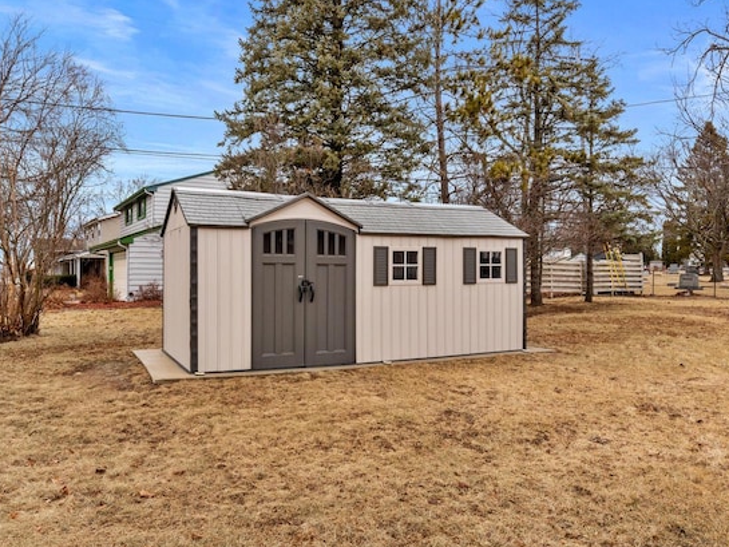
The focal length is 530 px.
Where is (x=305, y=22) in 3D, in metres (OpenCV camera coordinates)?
(-1.72, -7.32, 15.32)

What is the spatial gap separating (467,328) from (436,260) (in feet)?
4.02

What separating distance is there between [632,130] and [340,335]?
12398mm

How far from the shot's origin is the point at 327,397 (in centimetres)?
559

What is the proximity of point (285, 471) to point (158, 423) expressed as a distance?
1654mm

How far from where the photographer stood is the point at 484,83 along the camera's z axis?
6.77 metres

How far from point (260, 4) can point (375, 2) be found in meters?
3.81

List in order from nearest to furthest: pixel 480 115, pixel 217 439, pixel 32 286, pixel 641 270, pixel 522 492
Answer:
pixel 522 492, pixel 217 439, pixel 480 115, pixel 32 286, pixel 641 270

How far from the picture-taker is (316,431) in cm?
446

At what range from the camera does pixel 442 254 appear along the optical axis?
8.11 m

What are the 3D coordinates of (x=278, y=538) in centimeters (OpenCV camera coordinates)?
(-44, 134, 268)

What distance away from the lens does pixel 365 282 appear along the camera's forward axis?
755cm

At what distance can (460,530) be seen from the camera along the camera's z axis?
280cm

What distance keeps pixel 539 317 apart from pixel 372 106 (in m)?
7.79

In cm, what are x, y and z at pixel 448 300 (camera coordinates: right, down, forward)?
(128, 41, 819)

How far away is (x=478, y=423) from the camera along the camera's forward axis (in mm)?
4781

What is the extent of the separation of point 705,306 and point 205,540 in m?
16.5

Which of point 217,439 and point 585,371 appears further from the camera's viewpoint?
point 585,371

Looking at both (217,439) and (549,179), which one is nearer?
(217,439)

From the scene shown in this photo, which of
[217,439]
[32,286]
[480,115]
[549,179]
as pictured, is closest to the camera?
[217,439]

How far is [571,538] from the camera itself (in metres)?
2.76

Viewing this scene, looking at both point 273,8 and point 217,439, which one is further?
point 273,8

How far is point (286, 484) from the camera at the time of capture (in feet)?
11.0
